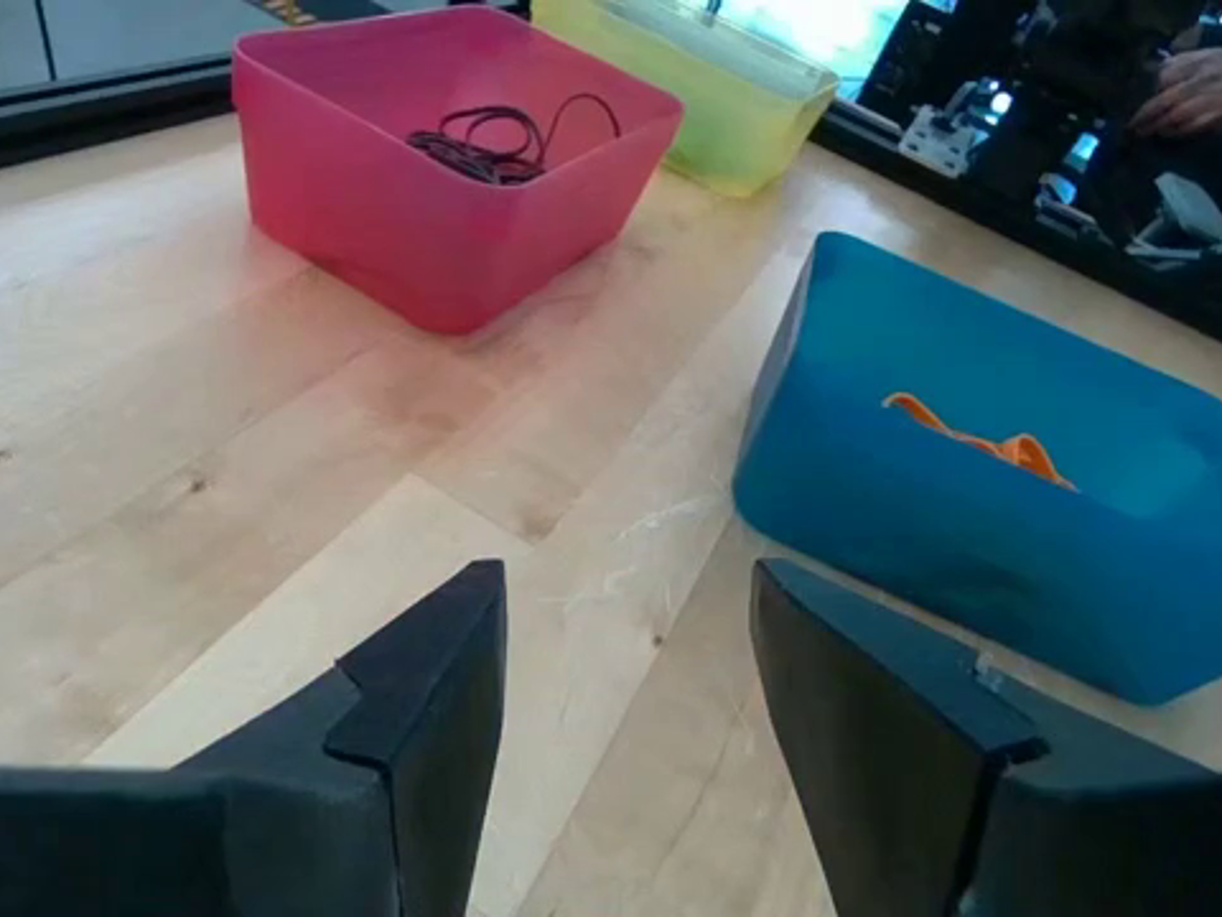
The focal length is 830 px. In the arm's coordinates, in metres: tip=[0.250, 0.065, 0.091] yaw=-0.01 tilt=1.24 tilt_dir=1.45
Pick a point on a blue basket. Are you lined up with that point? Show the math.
Blue basket: pixel (1154, 576)
Spot straight below the gripper: (458, 915)
Offset right in the picture ≈ 0.191 m
Offset up in the picture ≈ 0.096 m
Picture right, in the arm's axes = (cos(yaw), sin(yaw)) = (cos(-0.01), sin(-0.01)) = (1.000, -0.010)
Picture up, in the arm's axes = (-sin(yaw), cos(yaw)) = (0.010, 1.000)
Move = offset right * picture right + offset up * picture up = 0.191 * (1.000, -0.010) + 0.096 * (0.010, 1.000) = (0.192, 0.094) m
Goal = tip + move = (0.250, 0.065) + (0.192, 0.094) = (0.442, 0.159) m
Length of the move = sqrt(0.192^2 + 0.094^2) = 0.214 m
Lined up (within 0.02 m)? 0.214 >= 0.02, so no
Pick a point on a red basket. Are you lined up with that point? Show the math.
Red basket: pixel (449, 243)
Spot straight below the gripper: (458, 915)
Offset right in the picture ≈ -0.033 m
Offset up in the picture ≈ 0.199 m
Picture right, in the arm's axes = (cos(yaw), sin(yaw)) = (cos(-0.01), sin(-0.01)) = (1.000, -0.010)
Picture up, in the arm's axes = (-sin(yaw), cos(yaw)) = (0.010, 1.000)
Move = offset right * picture right + offset up * picture up = -0.033 * (1.000, -0.010) + 0.199 * (0.010, 1.000) = (-0.031, 0.199) m
Goal = tip + move = (0.250, 0.065) + (-0.031, 0.199) = (0.219, 0.264) m
Length of the move = sqrt((-0.031)^2 + 0.199^2) = 0.201 m
Lined up (within 0.02 m)? 0.201 >= 0.02, so no
